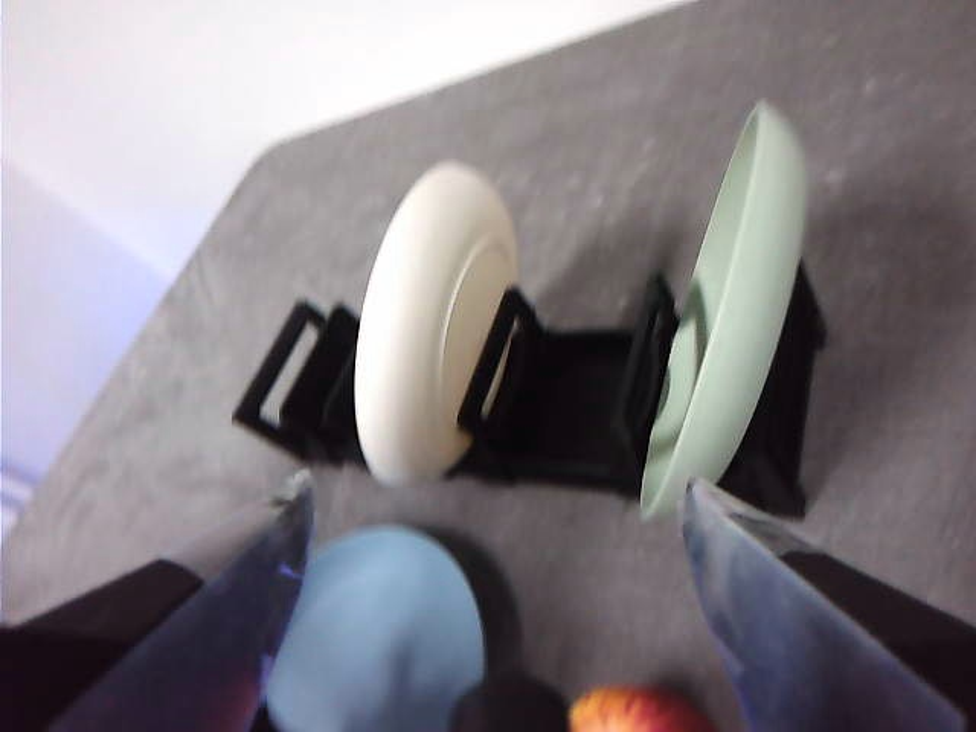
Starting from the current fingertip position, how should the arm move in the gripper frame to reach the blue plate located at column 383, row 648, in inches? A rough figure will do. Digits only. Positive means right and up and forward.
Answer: (-3, -10, 9)
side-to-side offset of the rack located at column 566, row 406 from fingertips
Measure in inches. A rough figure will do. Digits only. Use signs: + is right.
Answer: 2
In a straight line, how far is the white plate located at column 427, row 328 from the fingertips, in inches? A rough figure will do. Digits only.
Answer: 9
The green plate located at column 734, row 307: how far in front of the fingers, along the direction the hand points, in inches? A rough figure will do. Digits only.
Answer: 4
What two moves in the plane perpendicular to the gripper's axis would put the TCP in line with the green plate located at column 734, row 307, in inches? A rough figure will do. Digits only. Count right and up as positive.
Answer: (3, 0)
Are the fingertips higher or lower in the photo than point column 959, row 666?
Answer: higher
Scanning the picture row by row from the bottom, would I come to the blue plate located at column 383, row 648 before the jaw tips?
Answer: yes
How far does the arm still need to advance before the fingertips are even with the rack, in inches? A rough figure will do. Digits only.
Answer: 12
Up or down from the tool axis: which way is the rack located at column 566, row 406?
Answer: down
